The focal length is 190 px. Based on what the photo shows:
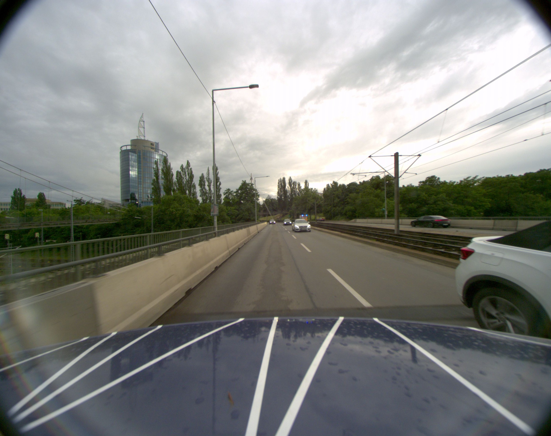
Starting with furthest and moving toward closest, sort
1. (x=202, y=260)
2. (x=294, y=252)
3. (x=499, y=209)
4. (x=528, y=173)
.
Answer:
(x=528, y=173)
(x=499, y=209)
(x=294, y=252)
(x=202, y=260)

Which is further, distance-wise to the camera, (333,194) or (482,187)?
(333,194)

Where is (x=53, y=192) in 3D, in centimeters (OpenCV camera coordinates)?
(-4980, -605, 4315)

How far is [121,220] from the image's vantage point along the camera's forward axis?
60054 mm

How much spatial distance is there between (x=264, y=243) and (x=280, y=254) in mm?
4016

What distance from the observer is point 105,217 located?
57266mm

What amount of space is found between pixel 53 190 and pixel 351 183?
280 feet

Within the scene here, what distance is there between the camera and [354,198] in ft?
211

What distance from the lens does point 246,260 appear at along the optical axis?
7851 mm

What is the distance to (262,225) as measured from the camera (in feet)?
102

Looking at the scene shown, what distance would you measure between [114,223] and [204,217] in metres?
31.6

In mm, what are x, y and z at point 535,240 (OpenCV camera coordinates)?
(2661, 203, 1988)

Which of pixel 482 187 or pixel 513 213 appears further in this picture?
pixel 482 187

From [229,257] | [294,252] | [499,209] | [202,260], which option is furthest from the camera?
[499,209]

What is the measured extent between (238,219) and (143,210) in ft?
93.9

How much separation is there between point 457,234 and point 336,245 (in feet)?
27.6

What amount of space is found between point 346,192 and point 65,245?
93997mm

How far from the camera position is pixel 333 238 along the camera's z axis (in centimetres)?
1450

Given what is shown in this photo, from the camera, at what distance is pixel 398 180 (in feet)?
48.6

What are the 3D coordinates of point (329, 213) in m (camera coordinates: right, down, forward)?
(20.59, -2.57, 74.73)

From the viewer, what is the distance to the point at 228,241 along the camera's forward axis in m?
8.59

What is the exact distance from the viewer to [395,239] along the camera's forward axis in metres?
13.2

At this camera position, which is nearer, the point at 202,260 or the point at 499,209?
the point at 202,260
